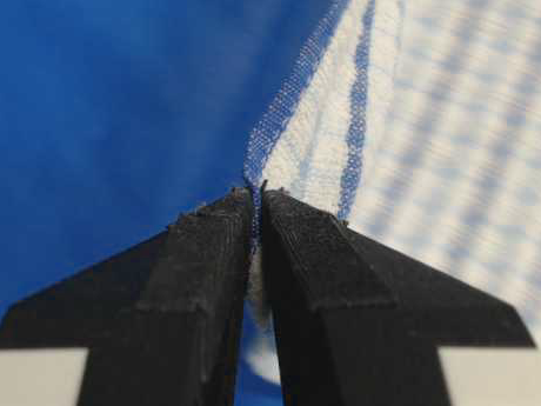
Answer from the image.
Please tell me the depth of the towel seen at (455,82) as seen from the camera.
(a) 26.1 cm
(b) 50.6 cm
a
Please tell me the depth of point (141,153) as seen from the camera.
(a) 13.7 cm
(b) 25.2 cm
b
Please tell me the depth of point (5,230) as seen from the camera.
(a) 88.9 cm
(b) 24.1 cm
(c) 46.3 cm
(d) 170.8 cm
b
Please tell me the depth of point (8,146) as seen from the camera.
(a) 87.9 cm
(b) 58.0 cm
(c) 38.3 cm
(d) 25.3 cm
d
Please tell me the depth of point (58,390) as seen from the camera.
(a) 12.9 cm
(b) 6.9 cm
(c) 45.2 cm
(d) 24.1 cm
b
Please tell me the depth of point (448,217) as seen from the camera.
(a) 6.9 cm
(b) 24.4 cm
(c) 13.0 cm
b
